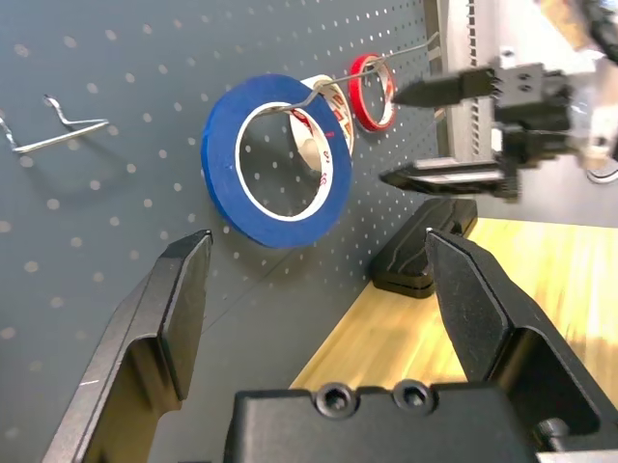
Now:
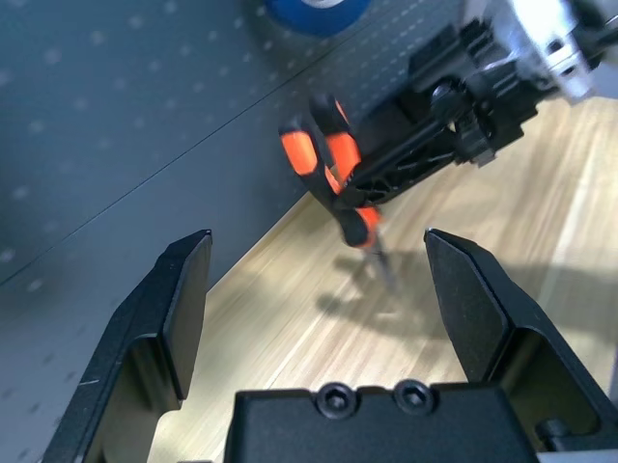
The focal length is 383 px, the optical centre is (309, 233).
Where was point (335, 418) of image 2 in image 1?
on the gripper
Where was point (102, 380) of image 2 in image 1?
on the gripper
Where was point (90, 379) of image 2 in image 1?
on the gripper
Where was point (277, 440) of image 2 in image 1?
on the gripper
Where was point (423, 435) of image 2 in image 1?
on the gripper
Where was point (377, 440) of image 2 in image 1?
on the gripper
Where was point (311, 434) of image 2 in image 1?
on the gripper
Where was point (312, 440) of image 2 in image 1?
on the gripper
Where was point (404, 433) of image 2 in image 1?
on the gripper
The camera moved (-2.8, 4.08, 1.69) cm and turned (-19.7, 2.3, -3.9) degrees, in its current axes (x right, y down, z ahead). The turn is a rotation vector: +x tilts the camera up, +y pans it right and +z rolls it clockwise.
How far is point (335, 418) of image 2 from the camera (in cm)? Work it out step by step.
Match in image 1: it moves with the camera, so can't triangulate
Estimated depth ≈ 5.7 cm
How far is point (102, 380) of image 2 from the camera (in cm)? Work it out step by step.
Match in image 1: it moves with the camera, so can't triangulate
Estimated depth ≈ 6.9 cm
